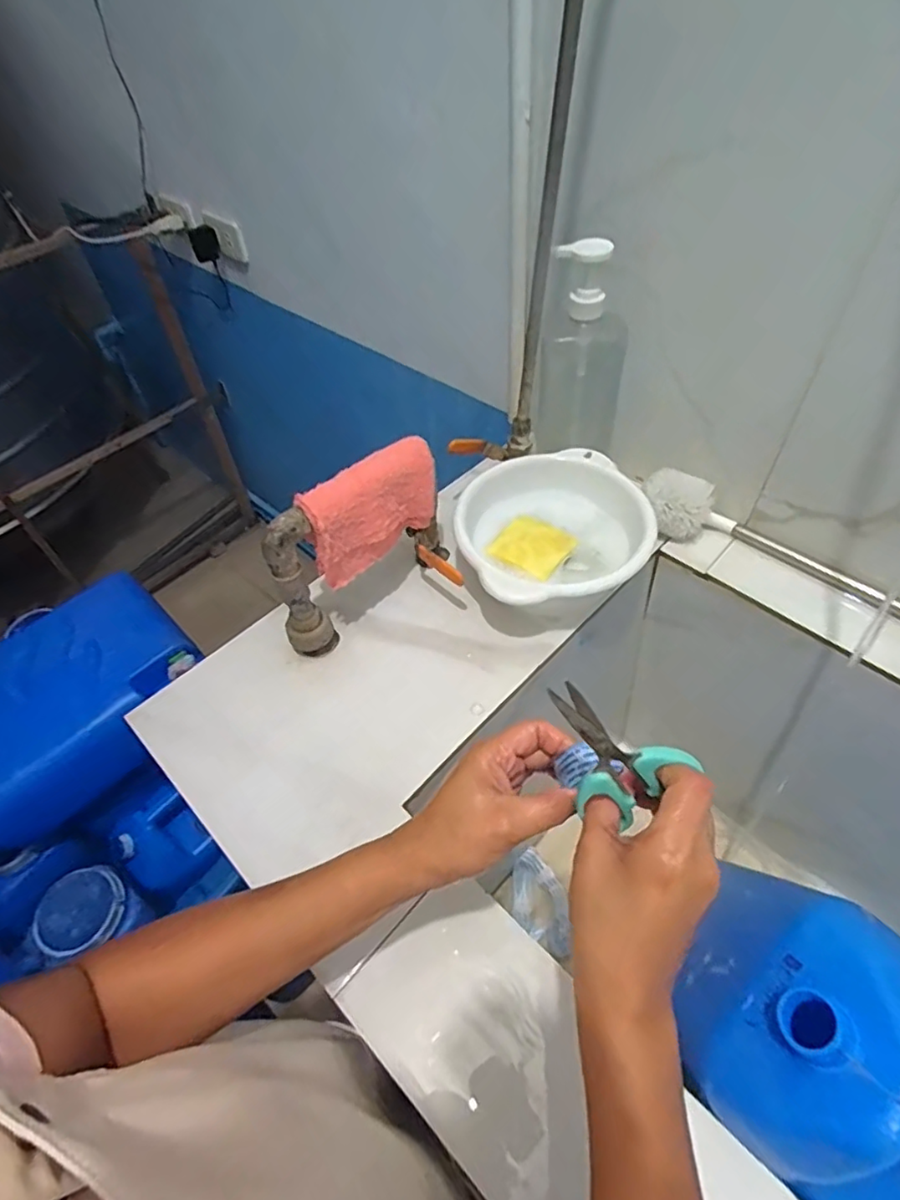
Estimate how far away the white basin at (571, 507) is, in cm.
64.2
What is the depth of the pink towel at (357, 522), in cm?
56.7
